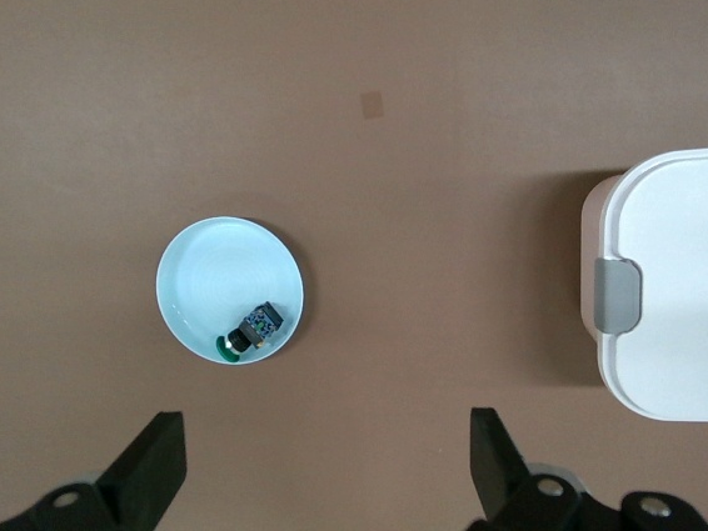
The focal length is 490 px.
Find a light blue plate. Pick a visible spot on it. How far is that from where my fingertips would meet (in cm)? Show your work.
Where the fingertips would meet: pixel (331, 419), depth ≈ 16.4 cm
Light blue plate: pixel (202, 276), depth ≈ 60.1 cm
Ahead = object depth − fingertip depth = 60.1 − 16.4 = 43.7 cm
Right of the fingertips ≈ -18.8 cm
Down from the fingertips ≈ -1.2 cm
Straight-line distance = √(ahead² + right² + down²) = √(43.7² + (-18.8)² + (-1.2)²) = 47.6 cm
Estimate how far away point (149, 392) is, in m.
0.636
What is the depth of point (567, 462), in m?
0.590
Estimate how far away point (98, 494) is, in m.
0.106
